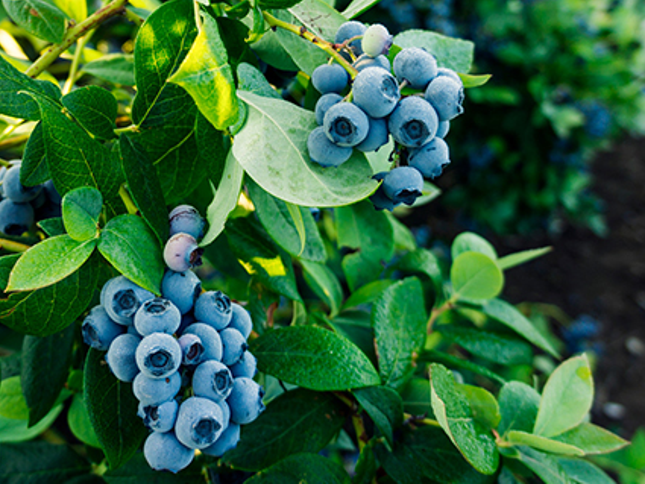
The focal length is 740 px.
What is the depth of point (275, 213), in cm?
27.1
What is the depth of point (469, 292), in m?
0.383
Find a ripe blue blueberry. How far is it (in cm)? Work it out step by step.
Pixel: (413, 122)
Endpoints: (405, 146), (422, 97)
Size in pixels = √((422 - 405)² + (146 - 97)²) = 52 px
Physical size ≈ 1.7 cm
Distance from the camera = focal length × physical size / size in pixels = 740 × 1.7 / 52 = 24.2 cm
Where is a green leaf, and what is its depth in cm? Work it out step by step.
Pixel: (292, 160)
Endpoints: (239, 96), (357, 201)
Size in pixels = √((357 - 239)² + (201 - 96)²) = 158 px
Physical size ≈ 5.1 cm
Distance from the camera = focal length × physical size / size in pixels = 740 × 5.1 / 158 = 23.9 cm
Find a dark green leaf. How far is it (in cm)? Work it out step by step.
Pixel: (313, 358)
Endpoints: (252, 345), (377, 374)
Size in pixels = √((377 - 252)² + (374 - 345)²) = 128 px
Physical size ≈ 5.0 cm
Distance from the camera = focal length × physical size / size in pixels = 740 × 5.0 / 128 = 28.9 cm
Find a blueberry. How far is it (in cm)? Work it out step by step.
Pixel: (123, 299)
Endpoints: (102, 287), (138, 308)
Size in pixels = √((138 - 102)² + (308 - 287)²) = 42 px
Physical size ≈ 1.4 cm
Distance from the camera = focal length × physical size / size in pixels = 740 × 1.4 / 42 = 24.7 cm
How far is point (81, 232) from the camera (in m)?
0.238
